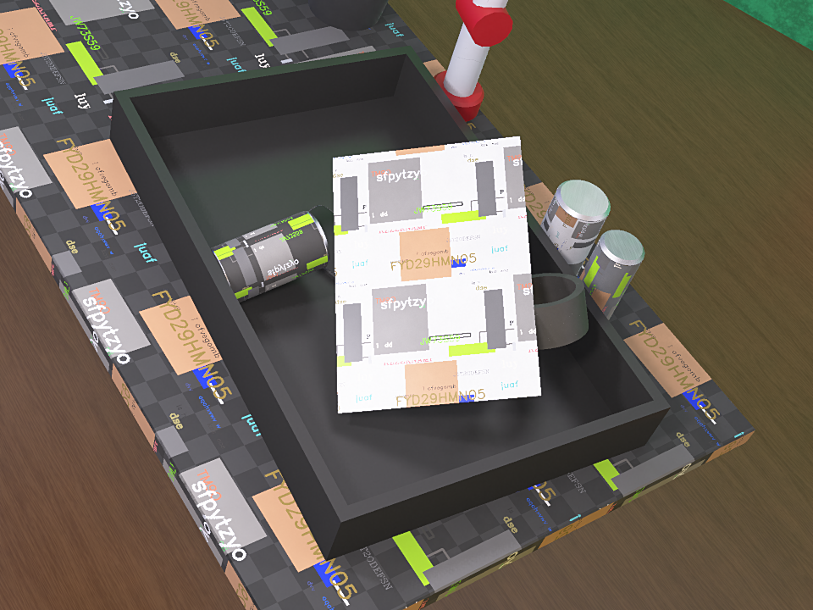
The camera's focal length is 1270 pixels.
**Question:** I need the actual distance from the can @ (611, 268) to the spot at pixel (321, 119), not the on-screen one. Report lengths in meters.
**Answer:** 0.45 metres

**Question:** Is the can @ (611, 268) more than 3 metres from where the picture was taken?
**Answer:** No

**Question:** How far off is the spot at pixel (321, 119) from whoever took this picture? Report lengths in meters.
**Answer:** 1.62 metres

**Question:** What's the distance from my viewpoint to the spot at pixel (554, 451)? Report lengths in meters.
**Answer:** 1.29 metres

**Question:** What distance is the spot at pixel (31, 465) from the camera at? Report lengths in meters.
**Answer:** 2.25 metres

